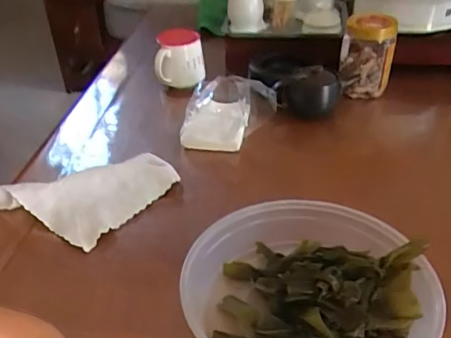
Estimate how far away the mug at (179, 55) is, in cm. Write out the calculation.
Opposite edges: (179, 28), (179, 88)
Actual size ≈ 11.4 cm
Size in pixels = 88 − 28 = 60 px
Focal length ≈ 480 px
Depth = focal length × actual size / size in pixels = 480 × 11.4 / 60 = 91.2 cm
